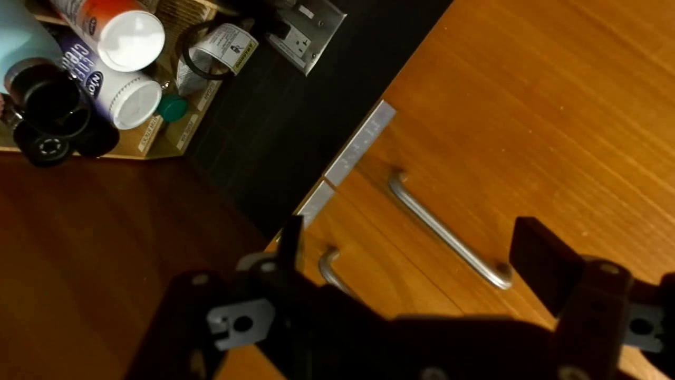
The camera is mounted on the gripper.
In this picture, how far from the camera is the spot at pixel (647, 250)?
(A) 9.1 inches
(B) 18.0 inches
(A) 9.1 inches

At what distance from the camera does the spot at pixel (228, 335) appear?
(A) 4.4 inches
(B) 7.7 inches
(A) 4.4 inches

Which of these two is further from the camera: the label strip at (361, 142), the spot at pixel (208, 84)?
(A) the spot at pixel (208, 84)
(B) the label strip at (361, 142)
(A) the spot at pixel (208, 84)

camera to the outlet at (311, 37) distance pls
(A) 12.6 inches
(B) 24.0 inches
(B) 24.0 inches

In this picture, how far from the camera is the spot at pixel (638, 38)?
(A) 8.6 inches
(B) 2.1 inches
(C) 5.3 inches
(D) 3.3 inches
(A) 8.6 inches

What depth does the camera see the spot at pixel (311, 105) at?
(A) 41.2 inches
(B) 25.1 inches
(B) 25.1 inches

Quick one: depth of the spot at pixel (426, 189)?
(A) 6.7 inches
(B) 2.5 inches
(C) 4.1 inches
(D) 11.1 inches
(D) 11.1 inches

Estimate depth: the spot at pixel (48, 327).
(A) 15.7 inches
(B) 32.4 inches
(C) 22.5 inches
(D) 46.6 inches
(A) 15.7 inches

